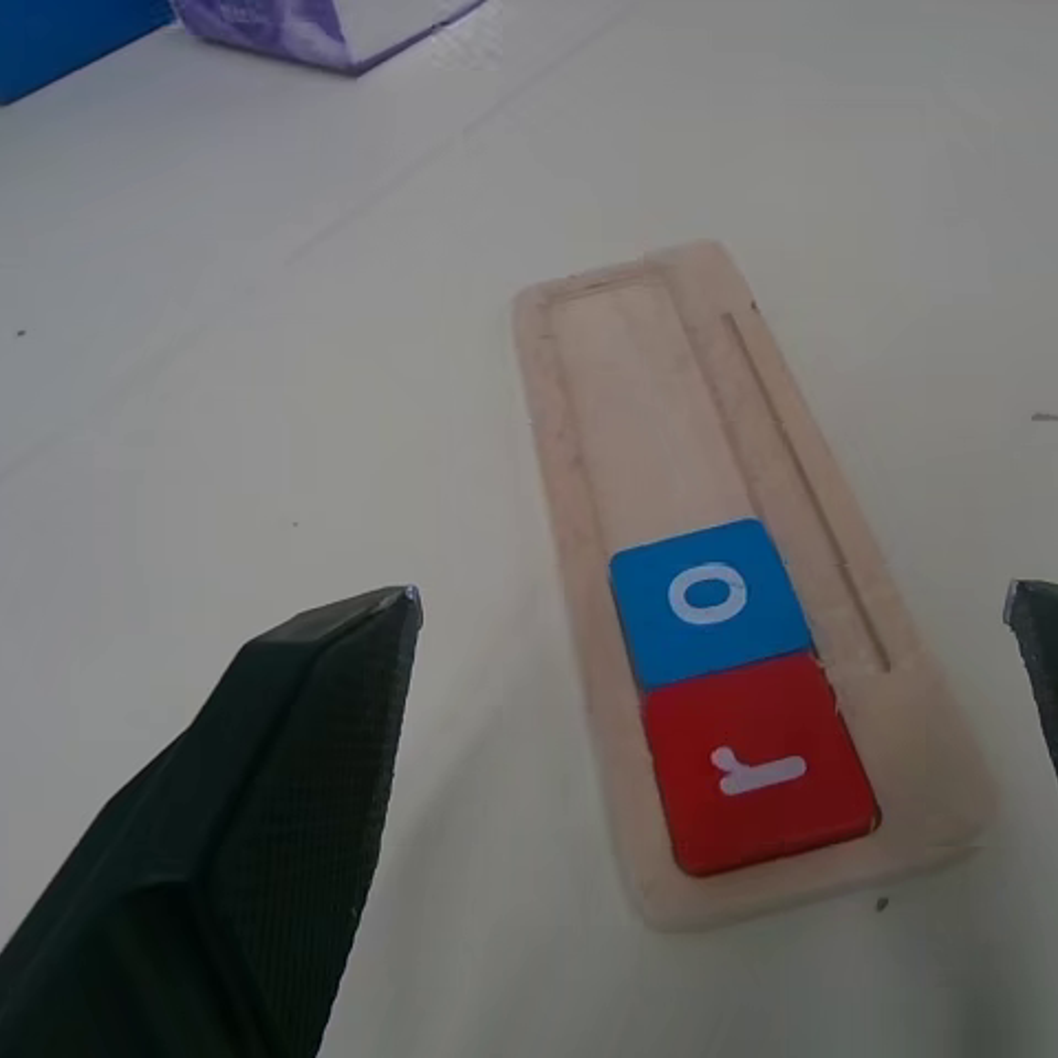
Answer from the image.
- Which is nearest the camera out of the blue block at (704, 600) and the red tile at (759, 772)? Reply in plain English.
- Of the two, the blue block at (704, 600) and the red tile at (759, 772), the one nearest the camera is the red tile.
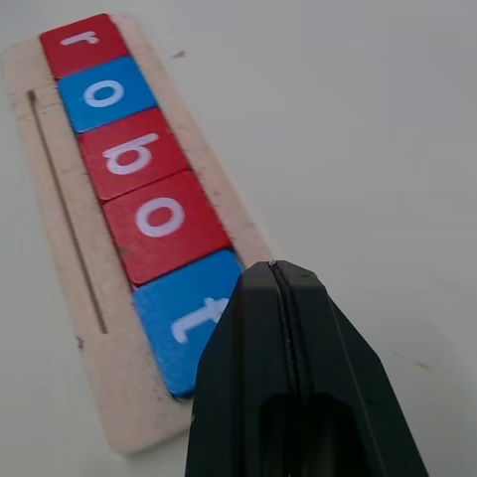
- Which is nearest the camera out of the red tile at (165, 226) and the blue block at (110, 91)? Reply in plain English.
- Of the two, the red tile at (165, 226) and the blue block at (110, 91), the one nearest the camera is the red tile.
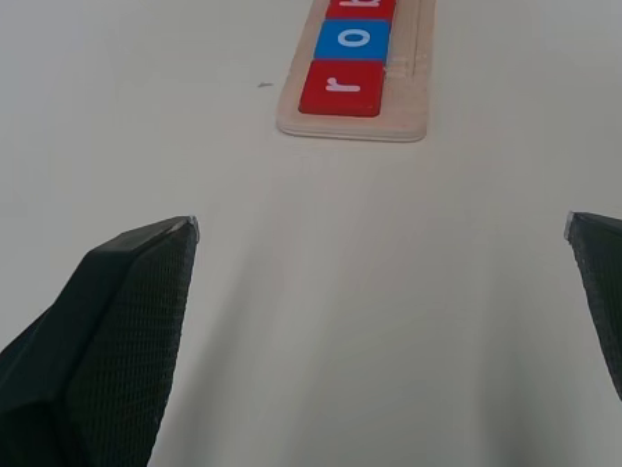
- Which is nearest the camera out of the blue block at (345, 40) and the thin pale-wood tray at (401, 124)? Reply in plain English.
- Of the two, the blue block at (345, 40) and the thin pale-wood tray at (401, 124), the one nearest the camera is the thin pale-wood tray.
